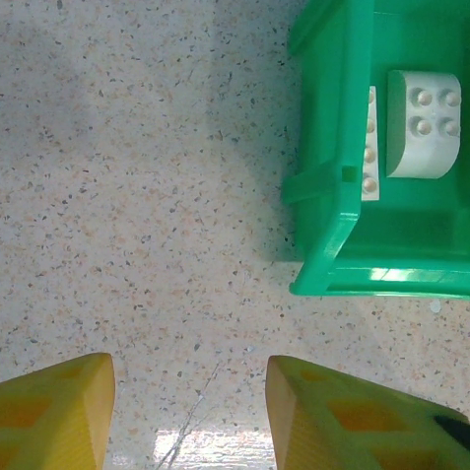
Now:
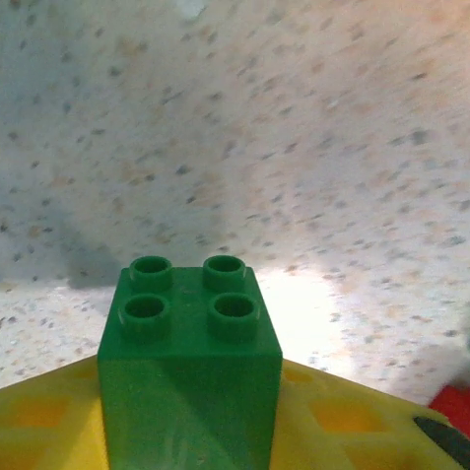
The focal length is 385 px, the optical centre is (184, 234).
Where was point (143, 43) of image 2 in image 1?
[419, 323]
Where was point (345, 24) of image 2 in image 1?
out of view
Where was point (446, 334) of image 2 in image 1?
out of view
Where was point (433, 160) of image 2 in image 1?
out of view
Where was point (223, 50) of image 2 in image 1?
[449, 323]
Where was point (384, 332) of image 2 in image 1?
out of view
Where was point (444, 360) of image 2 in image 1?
out of view
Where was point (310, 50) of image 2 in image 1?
out of view
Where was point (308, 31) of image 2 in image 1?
out of view
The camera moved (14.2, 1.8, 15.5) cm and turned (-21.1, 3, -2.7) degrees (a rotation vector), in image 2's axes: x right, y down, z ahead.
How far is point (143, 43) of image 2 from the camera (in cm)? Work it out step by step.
Same point in image 1: (419, 323)
Lens distortion: small
With the camera's turn undone = (419, 323) rotated by (21.1, -3, 2.7) degrees = (387, 189)
Disparity in x = 387 - 143 = 244 px
Pixels from centre = 387 - 184 = 203 px
Depth = (focal length · move right - pixels from centre · move ahead) / disparity = (385 · 14.2 - 203 · 15.5) / 244 = (5467 - 3146.5) / 244 = 2320.5 / 244 = 9.5 cm
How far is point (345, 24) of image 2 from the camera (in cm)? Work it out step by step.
Same point in image 1: out of view, so can't triangulate
Depth by eye ≈ 9.5 cm
